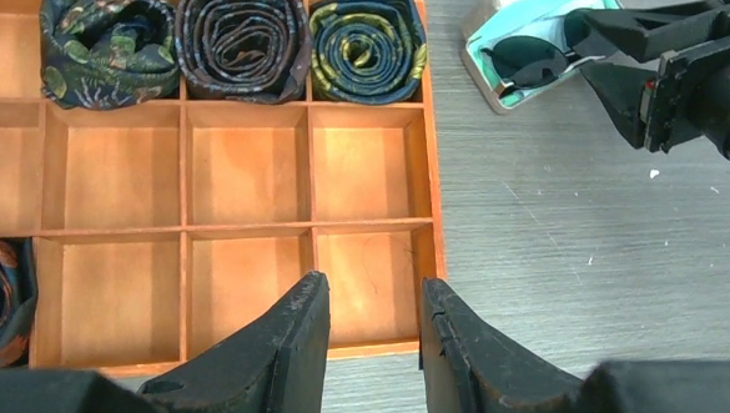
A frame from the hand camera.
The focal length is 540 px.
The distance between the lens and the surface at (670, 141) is 371 millimetres.
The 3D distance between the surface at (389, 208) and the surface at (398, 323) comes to 87 millimetres.
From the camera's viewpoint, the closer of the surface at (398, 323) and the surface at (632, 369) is the surface at (632, 369).
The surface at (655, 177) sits 471 millimetres from the camera.
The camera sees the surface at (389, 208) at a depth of 417 millimetres.
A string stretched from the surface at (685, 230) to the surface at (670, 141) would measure 137 millimetres.
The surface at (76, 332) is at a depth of 360 millimetres.
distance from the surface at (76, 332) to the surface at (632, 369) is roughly 394 millimetres
